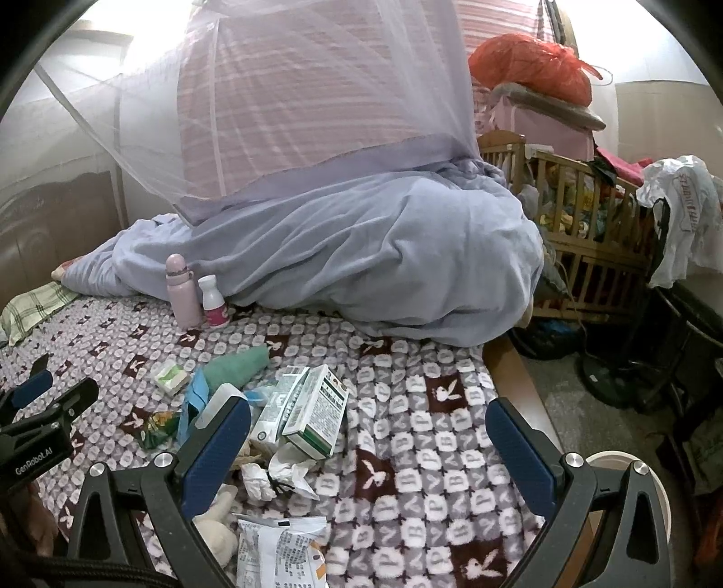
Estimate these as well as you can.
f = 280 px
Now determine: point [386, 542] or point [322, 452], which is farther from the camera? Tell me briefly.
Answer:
Point [322, 452].
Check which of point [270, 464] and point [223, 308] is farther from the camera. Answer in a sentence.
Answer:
Point [223, 308] is further.
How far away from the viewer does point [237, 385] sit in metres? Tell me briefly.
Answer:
Roughly 0.373 m from the viewpoint.
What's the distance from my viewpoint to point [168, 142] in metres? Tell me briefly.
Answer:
Roughly 0.386 m.
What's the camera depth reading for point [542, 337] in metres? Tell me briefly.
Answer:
About 0.971 m.
